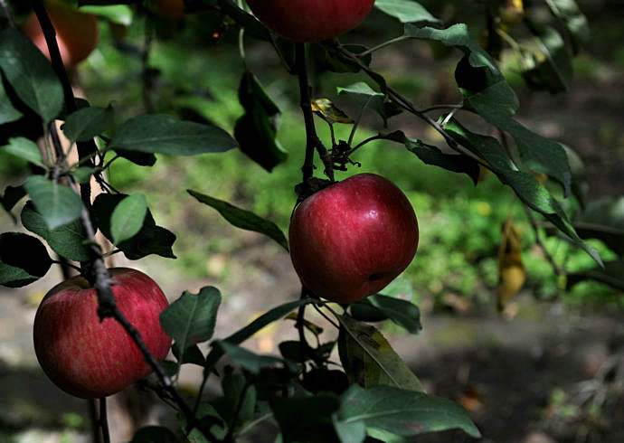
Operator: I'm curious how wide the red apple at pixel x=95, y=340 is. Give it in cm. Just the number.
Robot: 7.3
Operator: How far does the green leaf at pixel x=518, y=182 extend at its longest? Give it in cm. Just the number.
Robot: 10.1
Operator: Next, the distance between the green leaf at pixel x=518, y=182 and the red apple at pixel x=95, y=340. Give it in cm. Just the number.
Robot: 22.8
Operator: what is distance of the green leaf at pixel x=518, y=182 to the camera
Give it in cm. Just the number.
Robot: 48.7
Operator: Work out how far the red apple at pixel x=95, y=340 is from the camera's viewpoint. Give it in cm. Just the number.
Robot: 50.5
